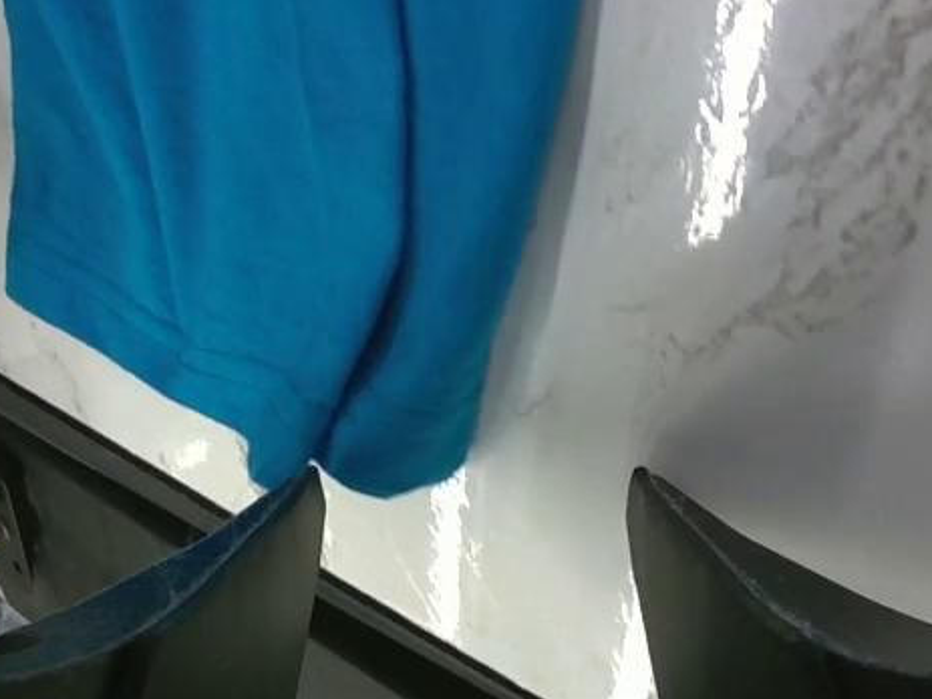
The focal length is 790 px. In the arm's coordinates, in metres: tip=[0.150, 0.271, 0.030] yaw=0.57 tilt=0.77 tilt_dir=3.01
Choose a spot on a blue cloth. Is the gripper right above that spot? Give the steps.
Blue cloth: at (284, 99)
Spot straight below the gripper: (535, 450)
Error right in the image: about -0.055 m
Error up in the image: about 0.068 m
Image right, in the arm's axes = (cos(yaw), sin(yaw)) = (cos(0.57), sin(0.57)) = (0.842, 0.540)
Image up, in the arm's axes = (-sin(yaw), cos(yaw)) = (-0.540, 0.842)
Move = error right * image right + error up * image up = -0.055 * (0.842, 0.540) + 0.068 * (-0.540, 0.842) = (-0.083, 0.028) m
Goal = tip + move = (0.150, 0.271) + (-0.083, 0.028) = (0.067, 0.299) m
Length of the move = sqrt((-0.083)^2 + 0.028^2) = 0.088 m
Lined up (within 0.02 m)? 0.088 >= 0.02, so no
